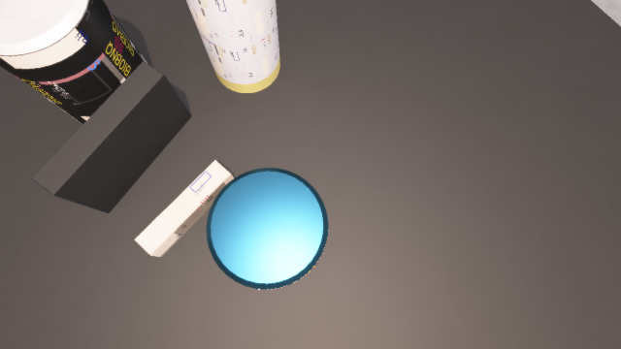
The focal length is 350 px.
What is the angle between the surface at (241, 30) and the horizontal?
90°.

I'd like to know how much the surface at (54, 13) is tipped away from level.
0°.

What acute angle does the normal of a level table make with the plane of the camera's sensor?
74°.

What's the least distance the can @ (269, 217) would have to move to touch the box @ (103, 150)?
7 centimetres.

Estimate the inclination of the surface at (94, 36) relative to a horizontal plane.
90°.

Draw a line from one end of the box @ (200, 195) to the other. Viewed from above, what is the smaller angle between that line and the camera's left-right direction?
49°.

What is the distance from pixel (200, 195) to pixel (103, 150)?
7 centimetres.

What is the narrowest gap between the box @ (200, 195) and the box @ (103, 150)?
4 centimetres.

